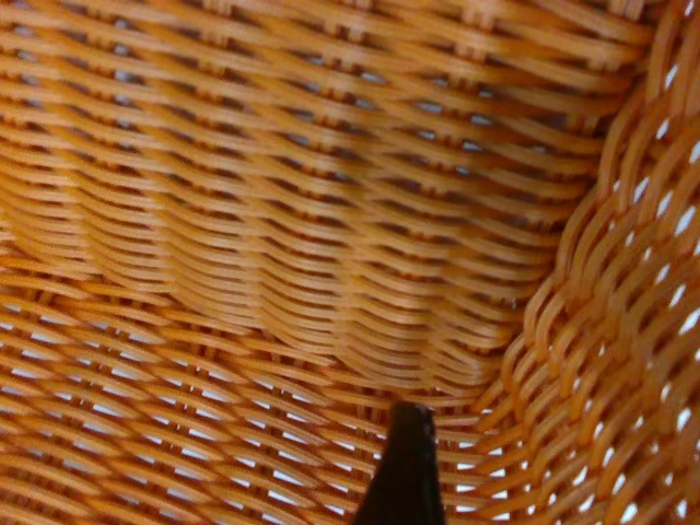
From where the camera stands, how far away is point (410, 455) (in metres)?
0.103

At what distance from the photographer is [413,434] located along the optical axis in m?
0.110
